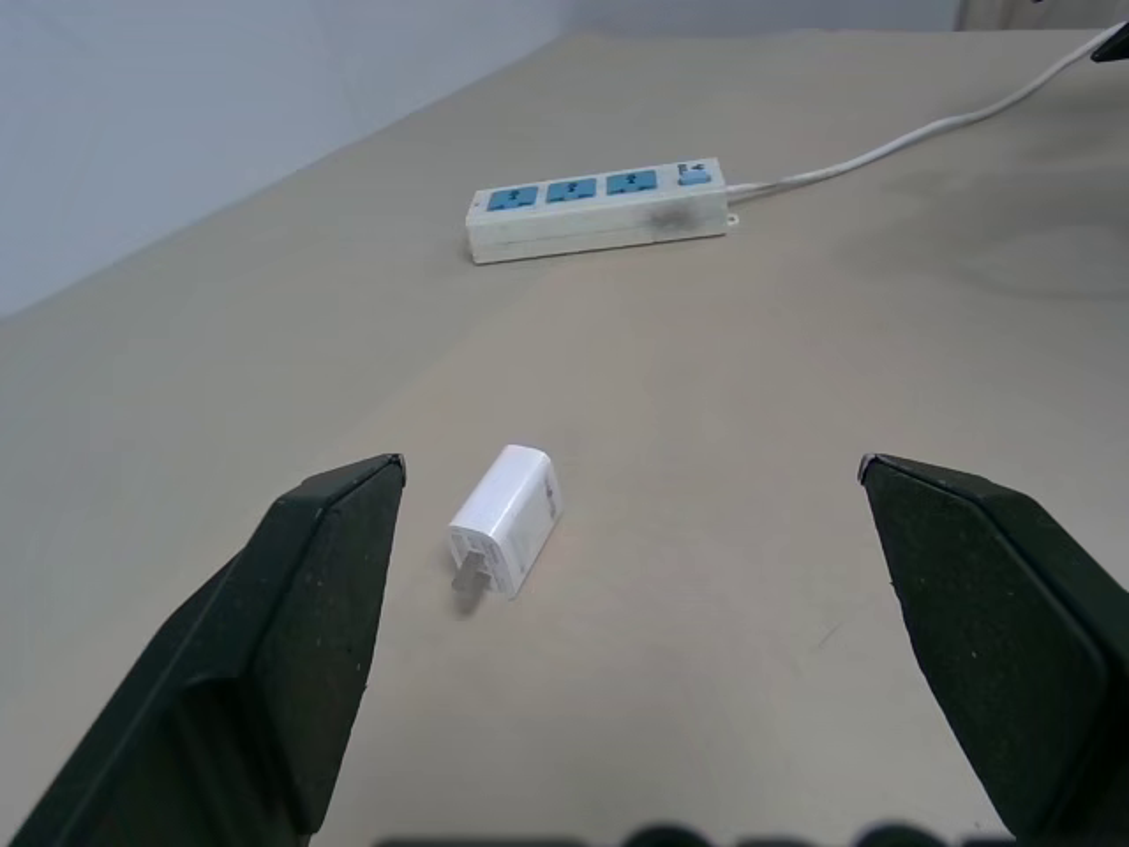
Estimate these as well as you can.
The gripper is over the power strip and must go to the white charger. Which way across the image should it move, left or right? -> left
If a radar at the camera scanned the scene, which of the white charger or the power strip would give the longer echo delay? -> the power strip
Interpolating halfway from the power strip toward the white charger, is the new point to the left or right of where you started? -> left
If both were identical tools, which would look smaller to this wrist camera, the power strip or the white charger? -> the power strip
With y measured upward from the image's bottom edge, is the y of the white charger less than the y of the power strip? -> yes
